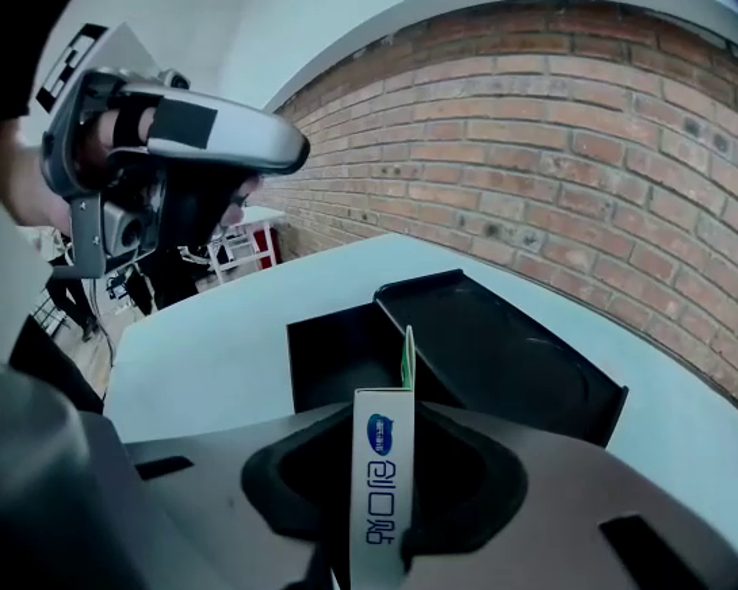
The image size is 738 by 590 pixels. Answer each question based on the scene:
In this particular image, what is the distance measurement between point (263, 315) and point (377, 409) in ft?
1.023

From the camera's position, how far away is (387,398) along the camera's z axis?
0.080m

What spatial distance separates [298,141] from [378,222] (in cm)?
70.4

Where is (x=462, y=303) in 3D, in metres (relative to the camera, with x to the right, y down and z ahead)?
(0.108, 0.010, 0.221)

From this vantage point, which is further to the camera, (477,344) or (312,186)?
(312,186)

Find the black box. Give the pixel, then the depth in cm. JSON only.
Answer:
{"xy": [501, 352], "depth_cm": 15.6}

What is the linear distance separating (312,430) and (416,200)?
653 millimetres

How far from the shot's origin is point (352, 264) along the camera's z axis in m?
0.488

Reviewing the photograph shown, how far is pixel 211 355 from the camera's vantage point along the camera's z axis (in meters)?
0.256

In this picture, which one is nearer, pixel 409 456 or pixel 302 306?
pixel 409 456

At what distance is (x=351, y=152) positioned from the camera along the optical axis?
0.733m

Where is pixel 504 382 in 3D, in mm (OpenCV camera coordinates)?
(105, 68, 131)

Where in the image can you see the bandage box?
(379, 501)

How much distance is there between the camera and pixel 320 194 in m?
1.018

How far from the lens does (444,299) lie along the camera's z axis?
0.754 ft

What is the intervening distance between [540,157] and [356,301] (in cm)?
48.9

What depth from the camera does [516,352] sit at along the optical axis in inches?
6.06

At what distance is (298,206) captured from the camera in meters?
1.276

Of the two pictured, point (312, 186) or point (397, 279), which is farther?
point (312, 186)
